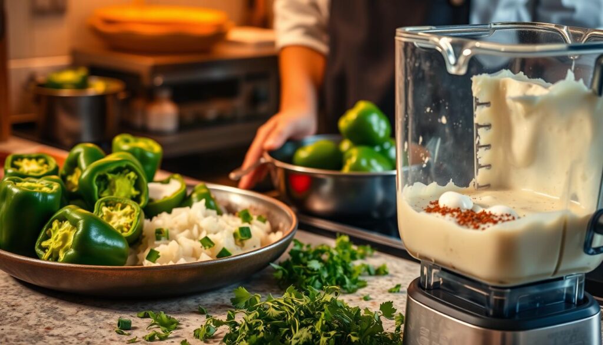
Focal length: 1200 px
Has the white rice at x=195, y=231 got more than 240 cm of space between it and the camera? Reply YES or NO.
NO
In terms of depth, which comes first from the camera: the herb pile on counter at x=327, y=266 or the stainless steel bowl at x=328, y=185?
The herb pile on counter
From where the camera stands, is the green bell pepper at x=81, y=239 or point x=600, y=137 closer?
Point x=600, y=137
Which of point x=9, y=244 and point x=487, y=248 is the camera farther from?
Point x=9, y=244
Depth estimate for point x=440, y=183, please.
112 cm
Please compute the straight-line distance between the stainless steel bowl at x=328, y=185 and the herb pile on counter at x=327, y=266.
23 cm
